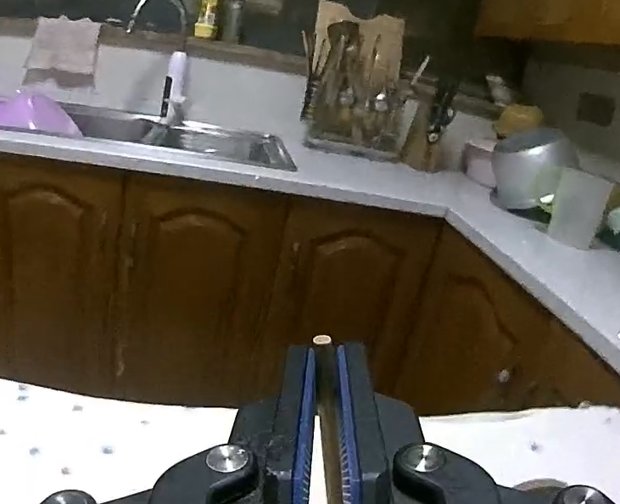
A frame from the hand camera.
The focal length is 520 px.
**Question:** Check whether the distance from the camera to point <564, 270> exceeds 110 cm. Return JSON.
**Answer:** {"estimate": false}

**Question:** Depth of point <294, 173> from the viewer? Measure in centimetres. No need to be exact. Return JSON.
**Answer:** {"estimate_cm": 114}

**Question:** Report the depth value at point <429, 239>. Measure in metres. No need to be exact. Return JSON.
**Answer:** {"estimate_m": 1.20}

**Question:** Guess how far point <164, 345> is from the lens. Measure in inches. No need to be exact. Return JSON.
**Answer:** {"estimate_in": 47}

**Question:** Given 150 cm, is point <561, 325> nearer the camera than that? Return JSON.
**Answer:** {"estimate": true}

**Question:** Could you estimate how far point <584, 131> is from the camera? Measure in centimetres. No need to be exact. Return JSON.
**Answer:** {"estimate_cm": 144}

